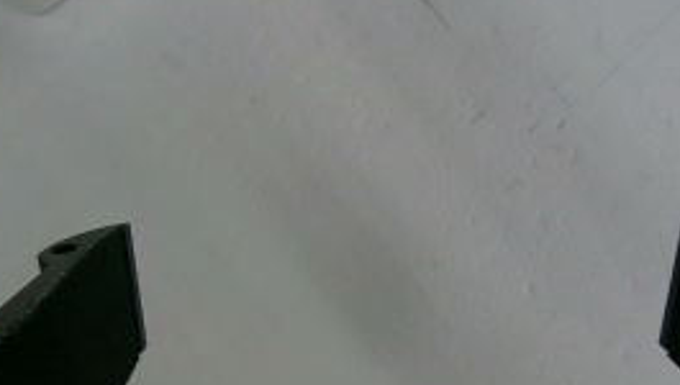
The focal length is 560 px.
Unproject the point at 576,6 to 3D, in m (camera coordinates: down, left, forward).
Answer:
(-0.067, -0.085, 0.201)

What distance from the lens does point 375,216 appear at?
0.647ft

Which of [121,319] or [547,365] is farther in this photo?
[547,365]

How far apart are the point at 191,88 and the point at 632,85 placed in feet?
0.516

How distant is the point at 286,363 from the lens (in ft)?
0.640

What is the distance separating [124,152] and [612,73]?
0.576 ft

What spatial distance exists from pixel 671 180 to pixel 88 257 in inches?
7.73

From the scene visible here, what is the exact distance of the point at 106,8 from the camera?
0.645 feet

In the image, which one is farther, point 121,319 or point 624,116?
point 624,116

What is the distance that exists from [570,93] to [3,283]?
211 millimetres

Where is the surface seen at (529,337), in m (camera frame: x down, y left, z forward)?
(0.052, -0.068, 0.197)

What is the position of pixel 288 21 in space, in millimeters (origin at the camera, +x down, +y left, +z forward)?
(-60, 18, 198)

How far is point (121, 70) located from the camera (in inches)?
7.72

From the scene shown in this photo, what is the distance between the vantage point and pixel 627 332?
19.8cm

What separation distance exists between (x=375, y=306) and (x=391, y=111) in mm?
69

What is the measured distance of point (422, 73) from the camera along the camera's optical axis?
199 mm

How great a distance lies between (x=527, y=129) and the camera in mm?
199

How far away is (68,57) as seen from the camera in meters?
0.196

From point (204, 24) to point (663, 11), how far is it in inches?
6.47

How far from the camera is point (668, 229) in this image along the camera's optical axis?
0.200 m
